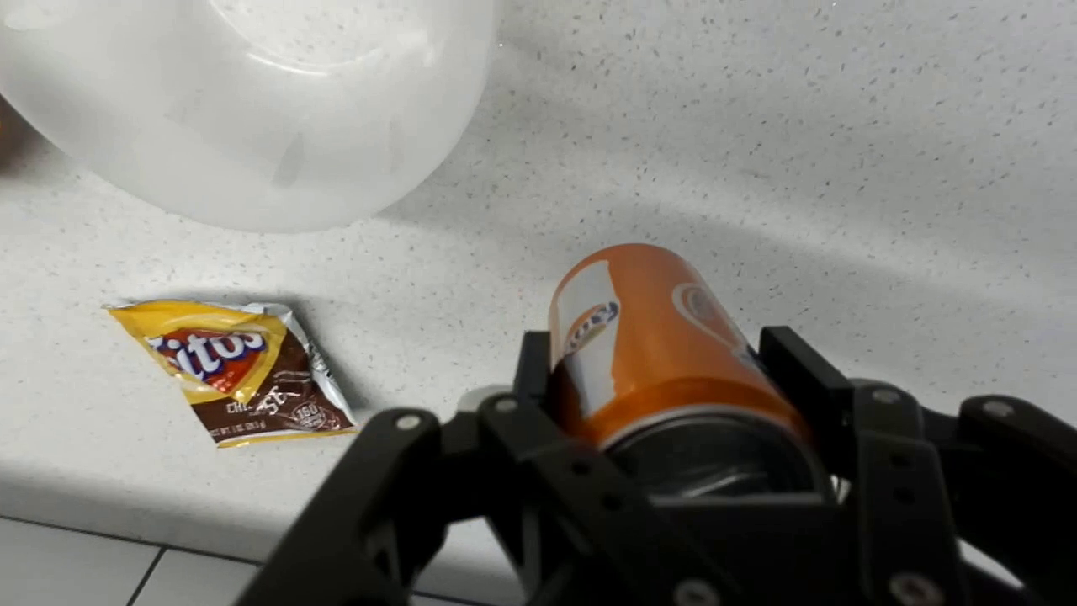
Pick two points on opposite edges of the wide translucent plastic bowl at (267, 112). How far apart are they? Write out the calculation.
Real span ≈ 17.7 cm
Edges: (23, 115), (470, 115)
Span in pixels = 470 - 23 = 447 px
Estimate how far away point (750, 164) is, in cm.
32.7
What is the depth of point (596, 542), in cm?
7.7
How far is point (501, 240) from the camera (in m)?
0.36
